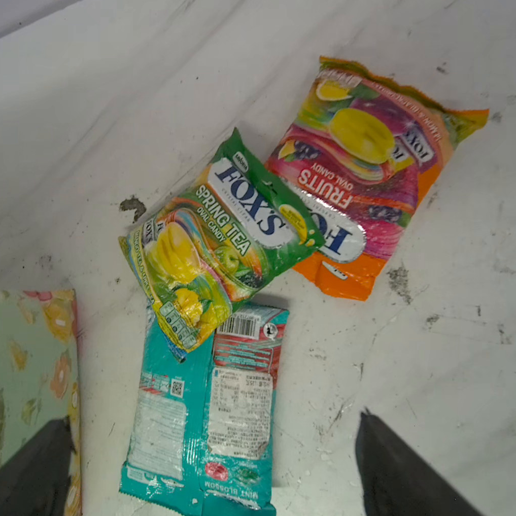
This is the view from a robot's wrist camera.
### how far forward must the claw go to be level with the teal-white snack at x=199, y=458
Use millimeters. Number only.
104

